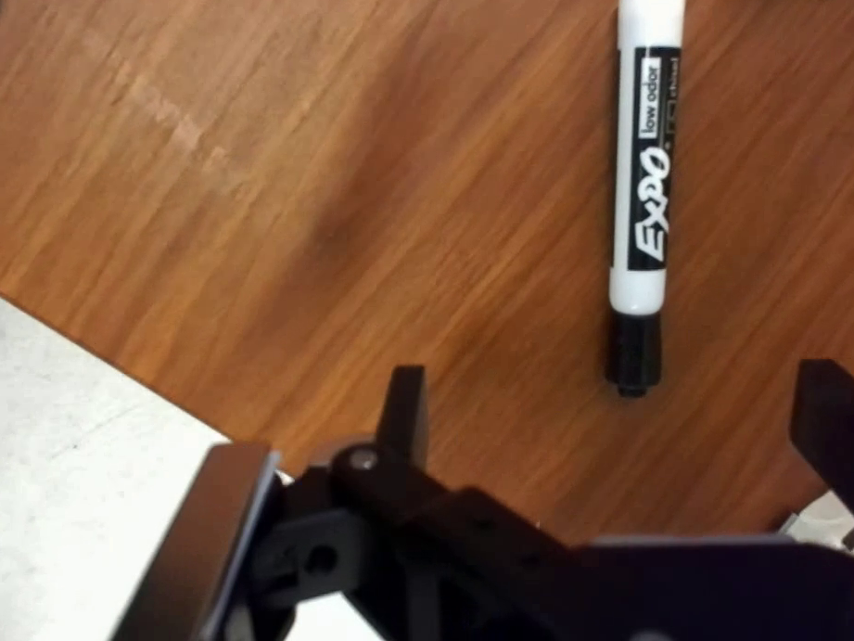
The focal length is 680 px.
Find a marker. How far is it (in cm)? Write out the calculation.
Location: (643, 178)
Edges: (615, 190), (671, 193)
Size in pixels = √((671 - 615)² + (193 - 190)²) = 56 px
Real size ≈ 1.6 cm
Distance from the camera = focal length · real size / size in pixels = 680 · 1.6 / 56 = 19.4 cm
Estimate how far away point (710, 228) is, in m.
0.21
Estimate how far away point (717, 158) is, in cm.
20.8
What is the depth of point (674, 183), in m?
0.21
